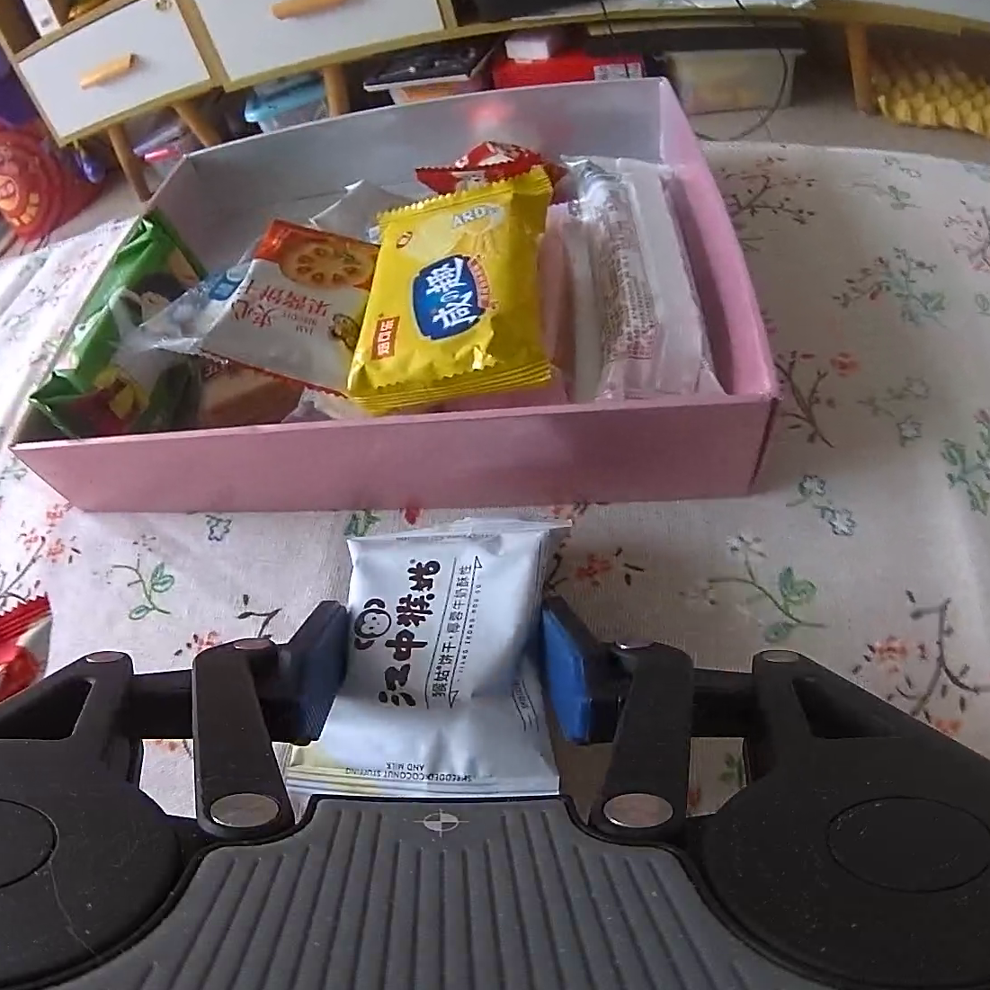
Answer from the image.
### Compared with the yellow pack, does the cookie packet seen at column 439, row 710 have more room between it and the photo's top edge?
yes

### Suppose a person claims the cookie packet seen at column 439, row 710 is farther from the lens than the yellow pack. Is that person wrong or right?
wrong

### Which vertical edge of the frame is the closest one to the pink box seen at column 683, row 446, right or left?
right

